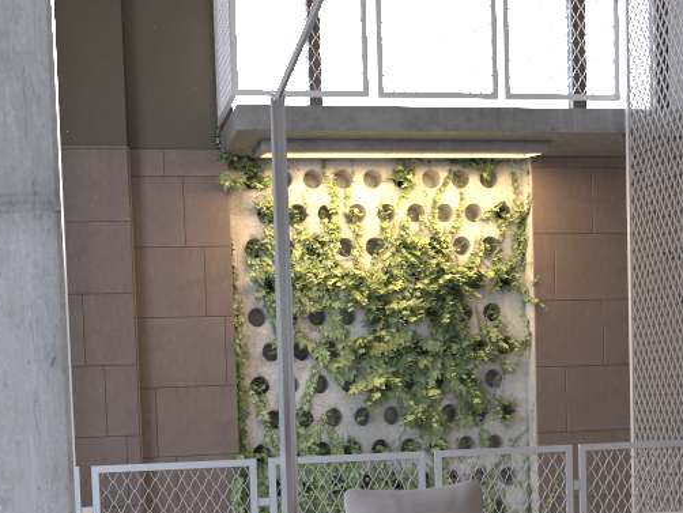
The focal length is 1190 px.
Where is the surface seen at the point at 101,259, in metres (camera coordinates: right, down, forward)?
(-1.68, 0.02, 8.45)

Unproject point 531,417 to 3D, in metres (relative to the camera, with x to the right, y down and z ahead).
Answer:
(1.47, 1.23, 9.21)

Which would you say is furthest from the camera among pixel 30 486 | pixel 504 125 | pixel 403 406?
pixel 403 406

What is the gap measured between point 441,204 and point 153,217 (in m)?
2.22

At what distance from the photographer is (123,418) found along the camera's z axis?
8345 mm

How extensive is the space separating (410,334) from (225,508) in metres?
1.92

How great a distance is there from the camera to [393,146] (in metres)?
8.52

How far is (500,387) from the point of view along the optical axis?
9.26 meters

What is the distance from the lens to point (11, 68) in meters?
1.59

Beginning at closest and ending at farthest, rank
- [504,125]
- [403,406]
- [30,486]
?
[30,486] < [504,125] < [403,406]

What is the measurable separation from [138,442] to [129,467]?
197 cm

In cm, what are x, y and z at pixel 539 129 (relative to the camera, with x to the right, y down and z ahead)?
(135, -84, 848)

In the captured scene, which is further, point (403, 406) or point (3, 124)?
point (403, 406)

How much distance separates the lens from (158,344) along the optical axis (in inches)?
338

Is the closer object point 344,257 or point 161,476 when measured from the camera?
point 161,476

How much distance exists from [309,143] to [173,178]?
1072mm

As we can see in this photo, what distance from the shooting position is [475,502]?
15.0 ft

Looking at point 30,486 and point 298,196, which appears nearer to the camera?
point 30,486

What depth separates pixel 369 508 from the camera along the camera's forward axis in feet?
14.6

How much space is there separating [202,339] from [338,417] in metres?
1.26

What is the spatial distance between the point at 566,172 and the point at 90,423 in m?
4.05

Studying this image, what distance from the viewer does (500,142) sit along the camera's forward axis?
343 inches

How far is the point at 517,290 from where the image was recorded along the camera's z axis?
369 inches
